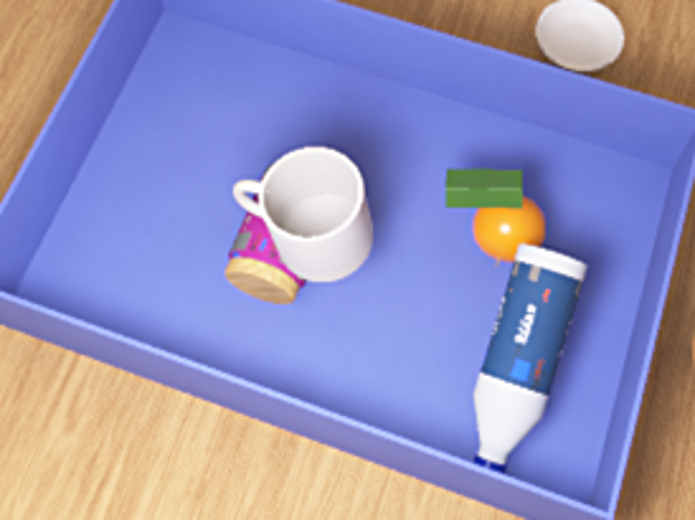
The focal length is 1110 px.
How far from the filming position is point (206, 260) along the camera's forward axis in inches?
44.92

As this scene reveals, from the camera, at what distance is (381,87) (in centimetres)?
121.4

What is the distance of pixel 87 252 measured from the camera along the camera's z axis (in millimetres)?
1144

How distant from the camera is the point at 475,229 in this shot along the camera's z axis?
1105 millimetres

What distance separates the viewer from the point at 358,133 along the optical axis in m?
1.193

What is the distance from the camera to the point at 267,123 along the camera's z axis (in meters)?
1.198

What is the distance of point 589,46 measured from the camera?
4.040 ft

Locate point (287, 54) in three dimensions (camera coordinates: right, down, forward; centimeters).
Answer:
(-6.7, -23.0, 122.9)

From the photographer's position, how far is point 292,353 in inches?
43.54

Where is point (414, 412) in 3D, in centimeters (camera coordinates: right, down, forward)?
(6.4, 14.3, 108.5)

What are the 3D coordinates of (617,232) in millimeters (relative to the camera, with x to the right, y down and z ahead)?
(279, -29, 1152)

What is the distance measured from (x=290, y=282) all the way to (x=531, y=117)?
12.88 inches

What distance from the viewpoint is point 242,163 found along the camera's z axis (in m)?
1.180
